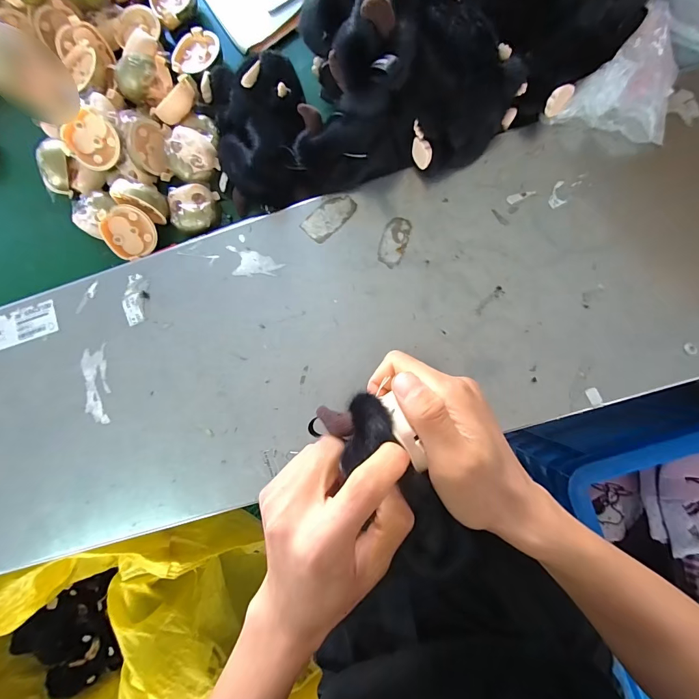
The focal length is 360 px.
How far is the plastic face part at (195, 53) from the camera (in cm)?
36.3
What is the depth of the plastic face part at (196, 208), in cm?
35.2
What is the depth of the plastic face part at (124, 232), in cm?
35.8
